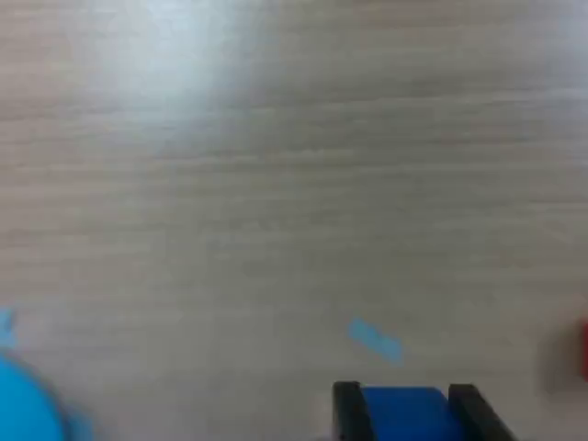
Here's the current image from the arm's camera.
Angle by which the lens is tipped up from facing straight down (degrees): 10 deg
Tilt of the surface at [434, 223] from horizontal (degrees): 0 deg
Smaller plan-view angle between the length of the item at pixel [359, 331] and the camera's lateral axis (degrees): 30 deg
